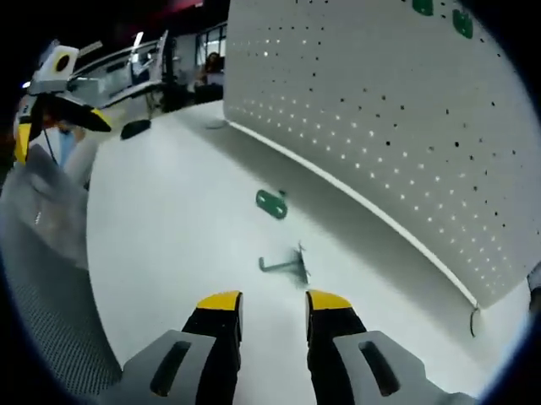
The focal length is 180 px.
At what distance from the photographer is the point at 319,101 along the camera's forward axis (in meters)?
0.22

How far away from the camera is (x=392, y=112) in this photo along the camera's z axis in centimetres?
15.2

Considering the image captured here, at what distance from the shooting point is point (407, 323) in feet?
0.41

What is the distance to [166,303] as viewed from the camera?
125 millimetres

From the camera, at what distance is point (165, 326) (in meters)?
0.11

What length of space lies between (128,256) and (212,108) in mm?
524

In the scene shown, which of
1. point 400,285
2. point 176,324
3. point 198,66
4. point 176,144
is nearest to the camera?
point 176,324

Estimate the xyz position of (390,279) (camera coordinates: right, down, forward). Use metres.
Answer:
(0.135, 0.082, 0.163)

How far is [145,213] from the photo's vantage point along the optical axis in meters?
0.19

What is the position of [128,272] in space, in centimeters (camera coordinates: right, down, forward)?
(-15.4, 6.7, 13.4)

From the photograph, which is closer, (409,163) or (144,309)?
(144,309)

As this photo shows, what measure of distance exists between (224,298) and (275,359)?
3.08 inches

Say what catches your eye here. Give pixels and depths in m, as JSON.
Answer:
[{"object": "green mounting plate", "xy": [272, 202], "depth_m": 0.204}, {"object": "metal hook assembly", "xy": [286, 264], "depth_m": 0.169}]

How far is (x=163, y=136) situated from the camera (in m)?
0.34

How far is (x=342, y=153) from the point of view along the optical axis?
234mm

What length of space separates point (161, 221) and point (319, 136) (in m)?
0.25

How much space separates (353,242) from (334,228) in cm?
3.0

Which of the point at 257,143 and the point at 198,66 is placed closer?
the point at 257,143
